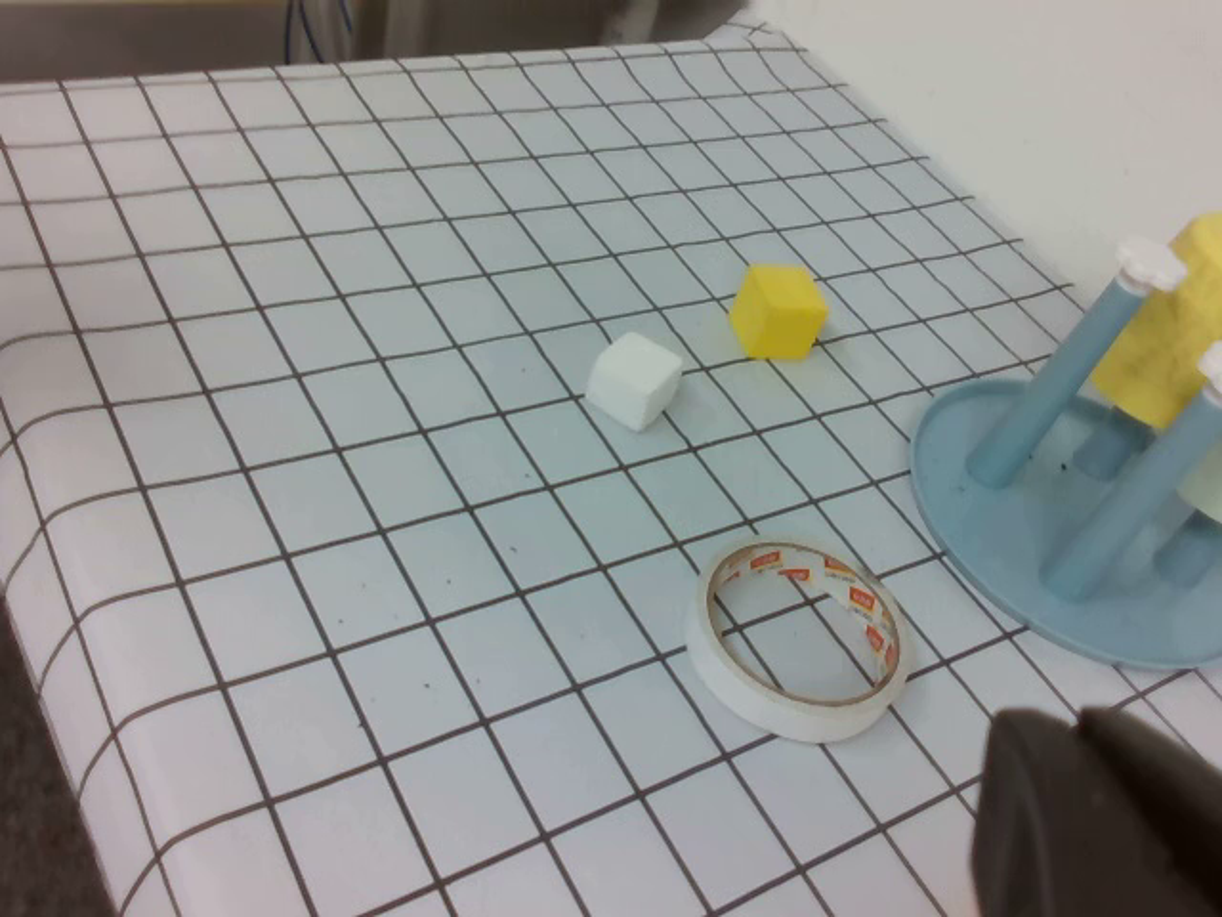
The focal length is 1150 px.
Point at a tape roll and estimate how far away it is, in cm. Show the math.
Location: (787, 715)
Edges: (697, 592), (899, 693)
Size in the image = √((899 − 697)² + (693 − 592)²) = 226 px
Physical size ≈ 8.6 cm
Depth = focal length × physical size ÷ size in the image = 1150 × 8.6 ÷ 226 = 43.8 cm
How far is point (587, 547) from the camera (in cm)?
48.4
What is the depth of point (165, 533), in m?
0.44
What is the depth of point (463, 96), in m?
0.70
